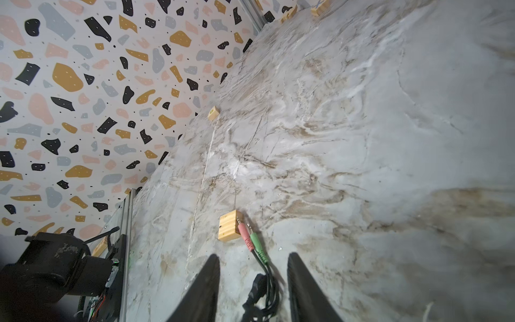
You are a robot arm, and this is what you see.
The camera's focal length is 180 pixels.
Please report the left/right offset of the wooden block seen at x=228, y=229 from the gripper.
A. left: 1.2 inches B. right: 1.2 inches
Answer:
A
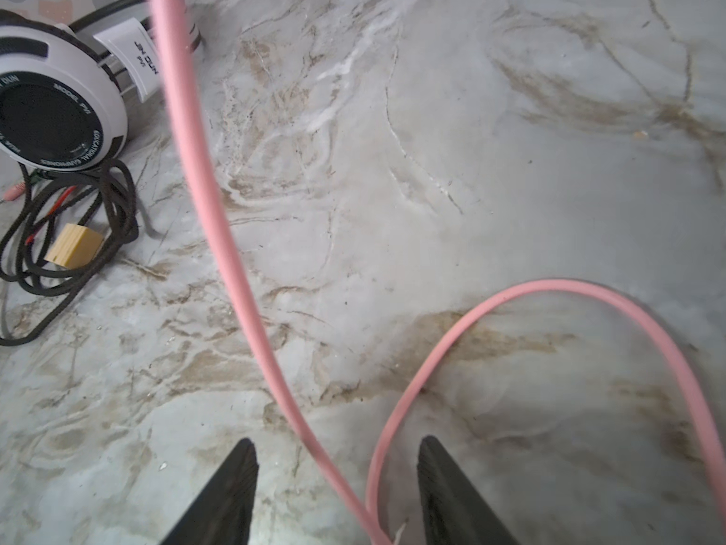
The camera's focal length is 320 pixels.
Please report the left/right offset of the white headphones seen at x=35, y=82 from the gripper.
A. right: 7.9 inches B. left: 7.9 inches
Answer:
B
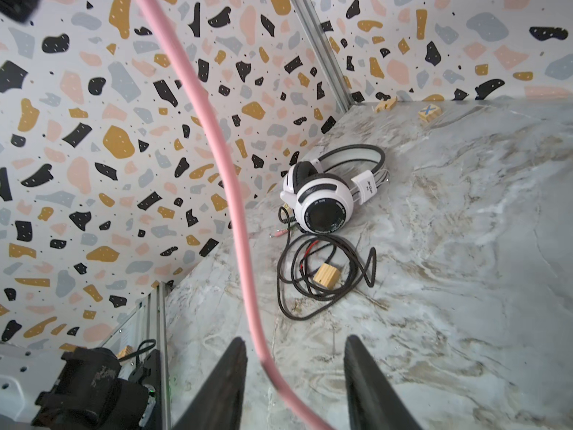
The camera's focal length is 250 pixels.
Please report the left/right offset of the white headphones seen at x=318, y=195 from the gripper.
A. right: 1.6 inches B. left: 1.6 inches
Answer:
A
